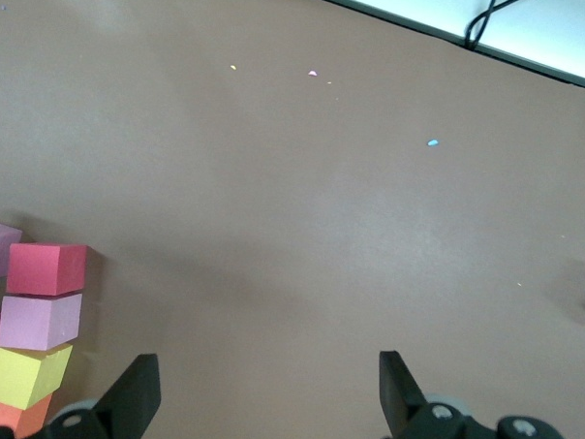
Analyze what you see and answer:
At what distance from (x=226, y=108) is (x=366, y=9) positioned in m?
0.235

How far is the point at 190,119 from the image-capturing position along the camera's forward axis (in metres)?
0.512

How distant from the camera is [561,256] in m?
0.497

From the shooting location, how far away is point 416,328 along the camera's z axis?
0.497 metres

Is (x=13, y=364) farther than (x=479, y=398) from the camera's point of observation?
No

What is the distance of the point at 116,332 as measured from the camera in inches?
19.70

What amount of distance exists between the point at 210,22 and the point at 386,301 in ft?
1.479

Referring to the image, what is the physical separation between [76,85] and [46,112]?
5.7 centimetres

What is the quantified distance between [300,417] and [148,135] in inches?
16.96

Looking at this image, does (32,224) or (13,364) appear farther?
(32,224)

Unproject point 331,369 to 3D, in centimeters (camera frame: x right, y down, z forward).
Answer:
(5.2, 20.0, 49.6)

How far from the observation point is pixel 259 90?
0.512m

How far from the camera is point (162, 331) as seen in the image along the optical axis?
19.69 inches

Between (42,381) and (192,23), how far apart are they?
500 millimetres

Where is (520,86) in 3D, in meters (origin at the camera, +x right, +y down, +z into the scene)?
(0.312, -0.182, 0.507)

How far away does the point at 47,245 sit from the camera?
17.58 inches

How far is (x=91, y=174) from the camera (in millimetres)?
510

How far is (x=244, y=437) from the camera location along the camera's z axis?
49.3 cm

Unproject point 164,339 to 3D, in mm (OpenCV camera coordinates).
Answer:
(-172, 161, 500)

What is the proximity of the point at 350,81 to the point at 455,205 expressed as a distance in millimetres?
221
